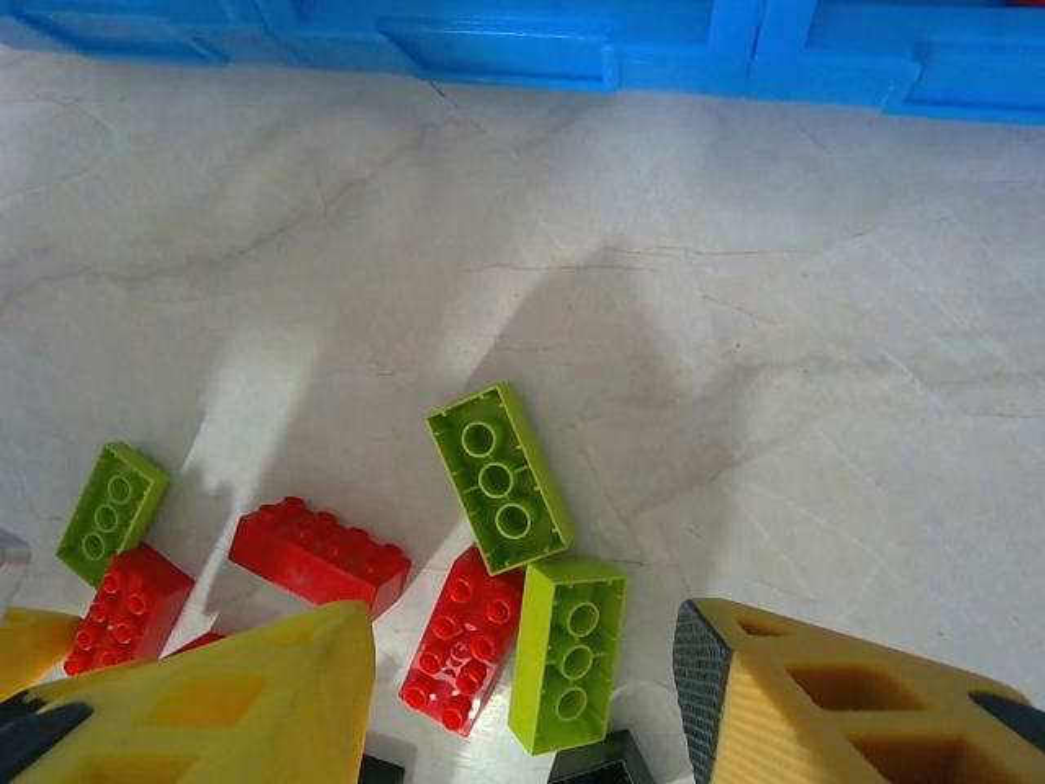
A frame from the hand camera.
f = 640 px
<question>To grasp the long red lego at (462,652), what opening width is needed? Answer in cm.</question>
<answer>3.1</answer>
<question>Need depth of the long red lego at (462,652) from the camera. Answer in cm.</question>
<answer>24.2</answer>
